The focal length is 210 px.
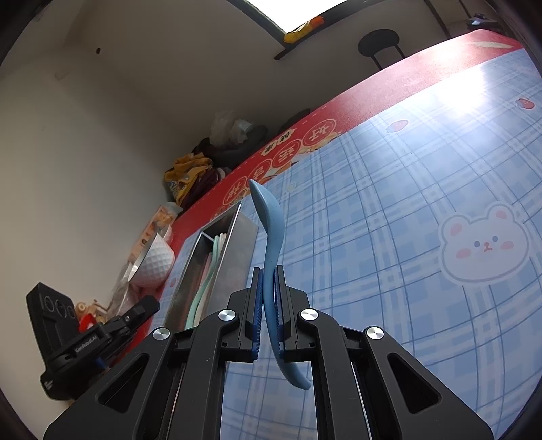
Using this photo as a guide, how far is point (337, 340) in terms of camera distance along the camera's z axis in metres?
0.064

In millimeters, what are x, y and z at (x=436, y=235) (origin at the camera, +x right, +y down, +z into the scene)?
(106, 7, 100)

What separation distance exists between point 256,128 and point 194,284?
0.970 m

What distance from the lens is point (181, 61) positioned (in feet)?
2.874

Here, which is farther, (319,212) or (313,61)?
(313,61)

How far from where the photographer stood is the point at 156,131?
1062 mm

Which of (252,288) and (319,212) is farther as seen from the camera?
(319,212)

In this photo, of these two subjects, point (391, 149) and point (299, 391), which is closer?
point (299, 391)

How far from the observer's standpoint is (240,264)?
21.5 centimetres

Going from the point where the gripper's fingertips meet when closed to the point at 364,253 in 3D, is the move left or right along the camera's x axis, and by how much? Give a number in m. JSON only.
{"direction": "right", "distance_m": 0.067}

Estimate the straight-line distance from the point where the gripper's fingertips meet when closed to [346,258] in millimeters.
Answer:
61

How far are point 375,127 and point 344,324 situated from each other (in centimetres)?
22.5

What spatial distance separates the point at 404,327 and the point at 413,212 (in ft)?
0.263

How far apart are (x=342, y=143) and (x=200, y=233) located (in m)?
0.235

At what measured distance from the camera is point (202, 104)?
1.078 m

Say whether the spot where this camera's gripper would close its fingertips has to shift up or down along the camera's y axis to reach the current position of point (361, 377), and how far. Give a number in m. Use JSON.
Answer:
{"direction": "down", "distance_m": 0.022}

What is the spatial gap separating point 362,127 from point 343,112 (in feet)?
0.311

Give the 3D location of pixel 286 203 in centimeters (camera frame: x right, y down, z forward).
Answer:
(2.3, -2.7, 25.7)

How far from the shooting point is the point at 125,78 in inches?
35.96

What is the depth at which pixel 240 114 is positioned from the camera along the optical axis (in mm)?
1101

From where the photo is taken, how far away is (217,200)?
1.622 feet

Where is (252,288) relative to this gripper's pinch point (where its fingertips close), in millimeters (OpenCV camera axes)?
(-8, -6, -30)

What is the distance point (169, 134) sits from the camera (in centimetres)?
113.2

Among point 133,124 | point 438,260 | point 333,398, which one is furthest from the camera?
point 133,124

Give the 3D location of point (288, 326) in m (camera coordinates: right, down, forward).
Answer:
(0.009, 0.040, 0.076)

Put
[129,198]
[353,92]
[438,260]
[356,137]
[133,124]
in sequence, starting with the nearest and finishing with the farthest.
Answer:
[438,260], [356,137], [353,92], [129,198], [133,124]

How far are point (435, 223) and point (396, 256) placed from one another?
0.035 meters
